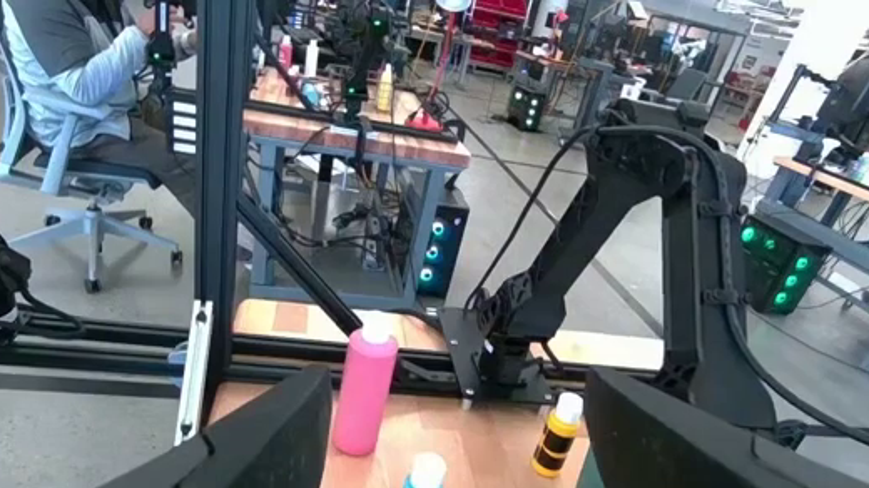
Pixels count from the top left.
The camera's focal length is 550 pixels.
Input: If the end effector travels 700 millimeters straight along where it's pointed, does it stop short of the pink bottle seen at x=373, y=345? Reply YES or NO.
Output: NO
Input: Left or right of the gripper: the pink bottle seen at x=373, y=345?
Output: Left
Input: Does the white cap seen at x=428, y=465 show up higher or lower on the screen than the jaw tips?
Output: Lower
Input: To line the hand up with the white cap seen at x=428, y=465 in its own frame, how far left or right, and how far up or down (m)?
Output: 0.001 meters right, then 0.237 meters down
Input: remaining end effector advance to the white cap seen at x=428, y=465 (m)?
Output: 0.281 meters
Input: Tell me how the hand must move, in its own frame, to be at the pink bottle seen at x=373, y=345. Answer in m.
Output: 0.050 meters left, then 0.171 meters down, then 0.376 meters forward
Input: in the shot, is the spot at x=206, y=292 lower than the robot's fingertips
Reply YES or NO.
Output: NO
